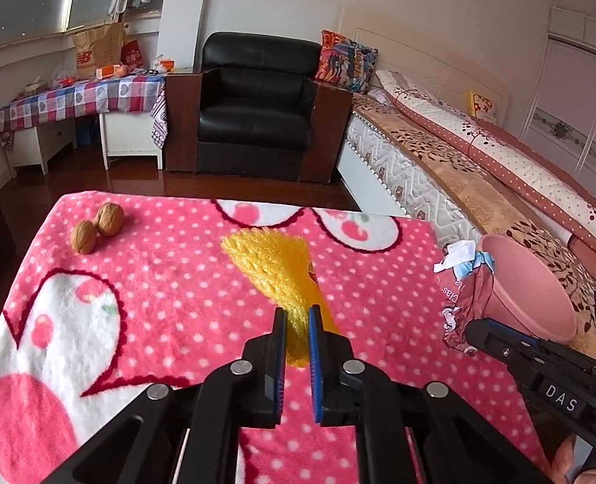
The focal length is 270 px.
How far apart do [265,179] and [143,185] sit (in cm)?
65.5

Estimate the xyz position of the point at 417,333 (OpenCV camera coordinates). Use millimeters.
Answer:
(117, 89, 237)

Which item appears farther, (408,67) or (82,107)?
(408,67)

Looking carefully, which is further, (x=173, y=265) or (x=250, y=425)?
(x=173, y=265)

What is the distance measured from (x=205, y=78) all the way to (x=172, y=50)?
672 mm

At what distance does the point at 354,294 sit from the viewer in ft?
0.863

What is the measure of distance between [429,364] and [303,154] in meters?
1.276

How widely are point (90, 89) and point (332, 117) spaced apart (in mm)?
1275

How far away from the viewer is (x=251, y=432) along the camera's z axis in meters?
0.147

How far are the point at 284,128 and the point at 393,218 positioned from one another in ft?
3.410

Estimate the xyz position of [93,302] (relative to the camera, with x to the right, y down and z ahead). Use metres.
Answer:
(-0.182, 0.053, 0.188)

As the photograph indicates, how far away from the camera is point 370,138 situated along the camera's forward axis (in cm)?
110.2

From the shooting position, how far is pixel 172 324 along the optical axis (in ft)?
0.647

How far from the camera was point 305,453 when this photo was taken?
0.141 metres

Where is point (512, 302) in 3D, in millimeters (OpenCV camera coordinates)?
(251, 70, 240)

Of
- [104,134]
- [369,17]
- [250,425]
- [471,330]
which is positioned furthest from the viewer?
[369,17]

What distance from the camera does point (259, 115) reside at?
1.224m

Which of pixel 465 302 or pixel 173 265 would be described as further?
pixel 173 265

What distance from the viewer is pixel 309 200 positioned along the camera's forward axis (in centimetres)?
135.0

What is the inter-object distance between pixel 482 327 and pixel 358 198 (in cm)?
110.7

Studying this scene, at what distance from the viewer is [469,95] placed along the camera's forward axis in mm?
1711

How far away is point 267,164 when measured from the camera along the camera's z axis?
4.455 feet

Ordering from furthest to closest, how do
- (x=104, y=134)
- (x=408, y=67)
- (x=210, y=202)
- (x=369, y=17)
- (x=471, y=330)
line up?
(x=408, y=67) → (x=369, y=17) → (x=104, y=134) → (x=210, y=202) → (x=471, y=330)
